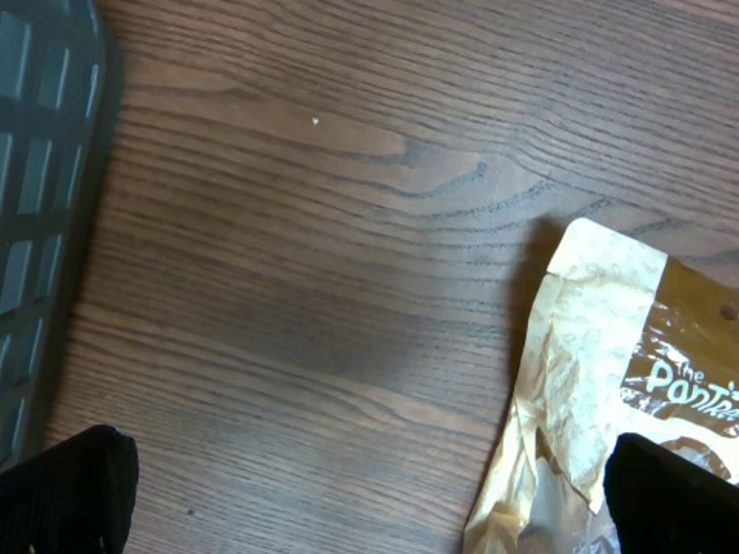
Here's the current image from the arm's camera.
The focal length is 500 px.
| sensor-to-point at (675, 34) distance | 0.23 m |
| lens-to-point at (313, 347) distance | 0.25 m |
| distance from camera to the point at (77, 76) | 0.20 m |
